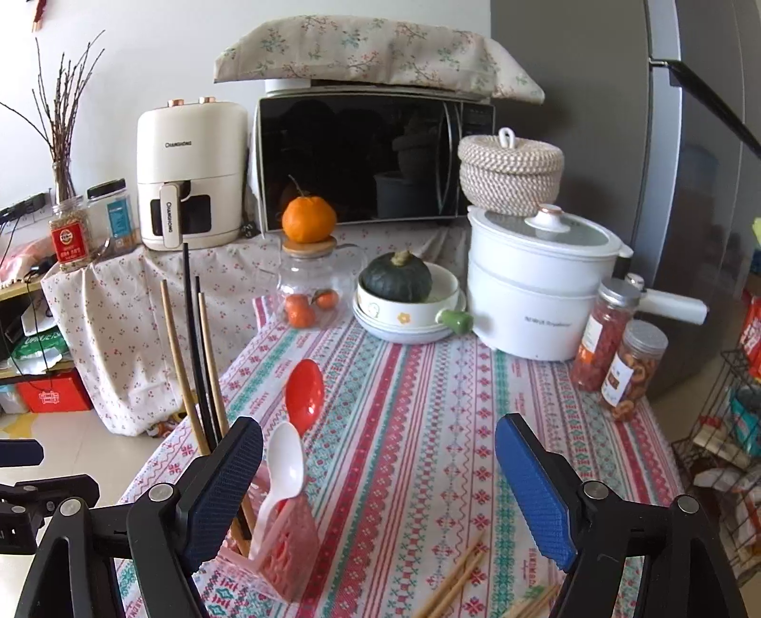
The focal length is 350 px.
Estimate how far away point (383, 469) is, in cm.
33.1
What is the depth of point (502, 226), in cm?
44.9
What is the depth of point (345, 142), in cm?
56.7
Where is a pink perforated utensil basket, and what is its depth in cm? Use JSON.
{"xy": [284, 561], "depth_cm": 19.0}
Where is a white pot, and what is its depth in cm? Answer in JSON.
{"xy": [524, 323], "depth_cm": 44.4}
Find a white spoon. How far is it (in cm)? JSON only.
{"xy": [284, 447], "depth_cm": 19.1}
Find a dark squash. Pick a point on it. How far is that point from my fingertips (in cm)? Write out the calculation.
Where the fingertips would meet: at (385, 416), depth ~ 12.9 cm
Dark squash: at (400, 277), depth ~ 49.4 cm
Forward = object depth - fingertip depth = 49.4 - 12.9 = 36.5 cm
Right of the fingertips ~ 2.4 cm
Down from the fingertips ~ -9.5 cm
Distance = sqrt(forward**2 + right**2 + down**2) = sqrt(36.5**2 + 2.4**2 + (-9.5)**2) = 37.8 cm
